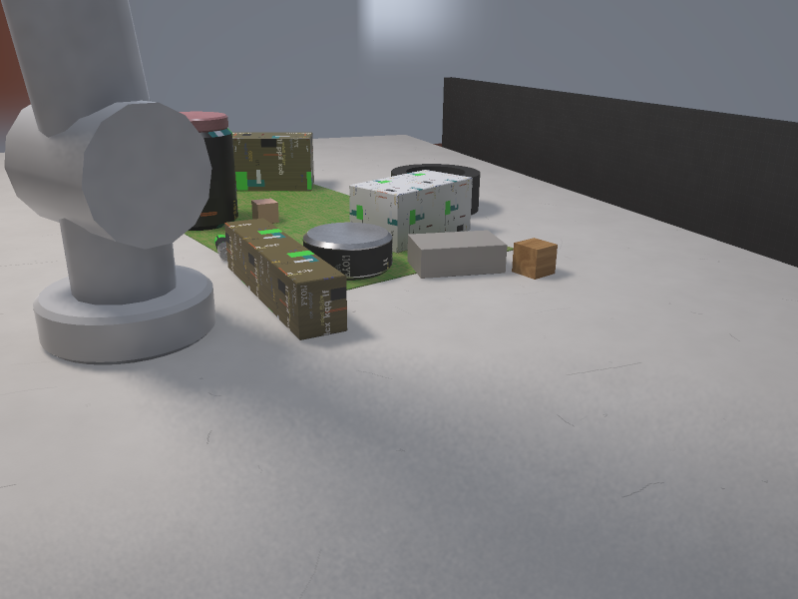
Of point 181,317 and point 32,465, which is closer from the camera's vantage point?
point 32,465

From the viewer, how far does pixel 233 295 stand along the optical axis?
604mm

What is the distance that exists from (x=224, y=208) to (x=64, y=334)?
355mm

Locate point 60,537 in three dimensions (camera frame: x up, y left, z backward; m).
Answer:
(-0.107, 0.153, -0.313)

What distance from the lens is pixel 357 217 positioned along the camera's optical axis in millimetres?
743

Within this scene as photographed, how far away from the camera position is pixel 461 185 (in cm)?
77.2

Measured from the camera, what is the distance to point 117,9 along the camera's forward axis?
43.0 cm

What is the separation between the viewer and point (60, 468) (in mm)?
362

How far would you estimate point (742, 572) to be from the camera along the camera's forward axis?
0.973 feet

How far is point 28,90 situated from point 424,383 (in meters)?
0.315

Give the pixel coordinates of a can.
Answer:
[352,248]

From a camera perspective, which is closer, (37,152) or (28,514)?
(28,514)

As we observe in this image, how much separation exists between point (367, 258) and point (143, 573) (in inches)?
14.96

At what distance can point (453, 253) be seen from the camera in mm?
643

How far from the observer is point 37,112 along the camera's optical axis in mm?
444

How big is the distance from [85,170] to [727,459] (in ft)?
1.328

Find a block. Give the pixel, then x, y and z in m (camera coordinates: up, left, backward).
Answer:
(456,254), at (0.042, -0.053, -0.644)

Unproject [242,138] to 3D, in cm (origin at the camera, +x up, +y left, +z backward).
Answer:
(22.4, 21.7, -96.6)

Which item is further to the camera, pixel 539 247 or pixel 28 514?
pixel 539 247
